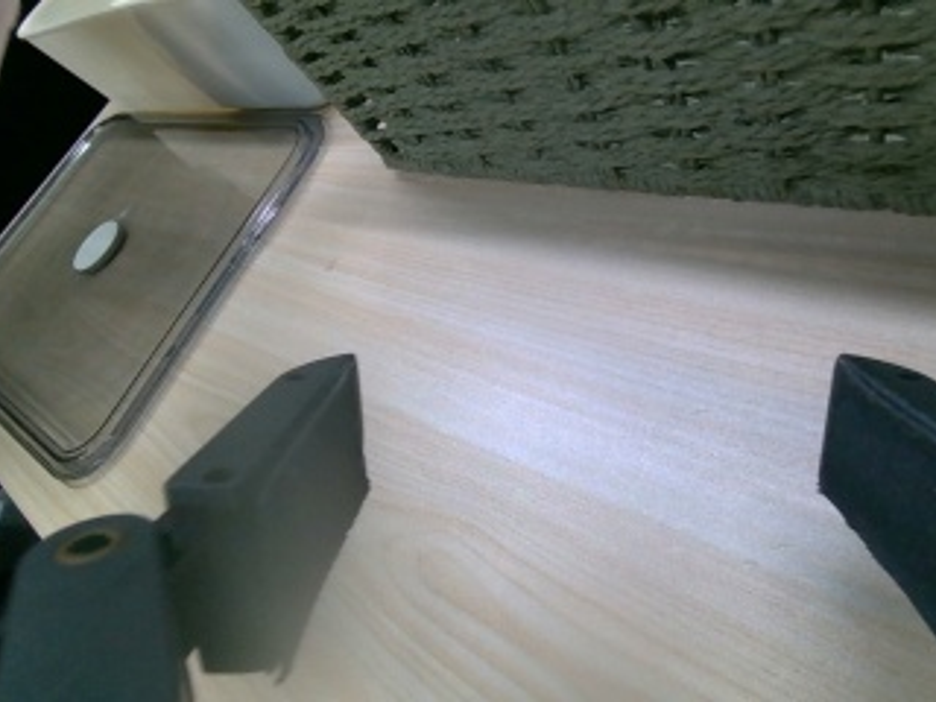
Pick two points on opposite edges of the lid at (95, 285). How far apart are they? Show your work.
Actual size ≈ 20.3 cm
Endpoints: (2, 419), (213, 117)
Apparent size = √((213 − 2)² + (419 − 117)²) = 368 px
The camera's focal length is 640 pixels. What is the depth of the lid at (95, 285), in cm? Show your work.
Distance = focal length × actual size ÷ apparent size = 640 × 20.3 ÷ 368 = 35.3 cm
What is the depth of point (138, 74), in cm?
38.7
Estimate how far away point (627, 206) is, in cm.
19.6
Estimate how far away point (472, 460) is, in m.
0.18
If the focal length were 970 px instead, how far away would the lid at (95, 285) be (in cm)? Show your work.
Distance = focal length × actual size ÷ apparent size = 970 × 20.3 ÷ 368 = 53.5 cm
